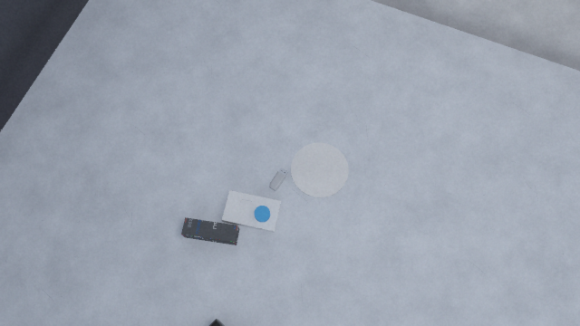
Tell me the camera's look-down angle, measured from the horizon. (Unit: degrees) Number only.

70

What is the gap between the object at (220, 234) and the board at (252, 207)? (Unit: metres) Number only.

0.006

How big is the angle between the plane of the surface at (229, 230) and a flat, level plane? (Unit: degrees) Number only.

0

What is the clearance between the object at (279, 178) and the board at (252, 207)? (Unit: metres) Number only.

0.017

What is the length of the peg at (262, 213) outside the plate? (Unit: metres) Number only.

0.010

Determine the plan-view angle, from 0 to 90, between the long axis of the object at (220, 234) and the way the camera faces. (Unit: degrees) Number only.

81

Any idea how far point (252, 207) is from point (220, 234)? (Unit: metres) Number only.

0.069

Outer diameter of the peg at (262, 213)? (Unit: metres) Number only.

0.026

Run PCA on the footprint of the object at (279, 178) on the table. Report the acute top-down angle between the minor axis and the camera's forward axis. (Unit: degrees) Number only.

58

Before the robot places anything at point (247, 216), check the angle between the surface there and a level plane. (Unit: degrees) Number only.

0

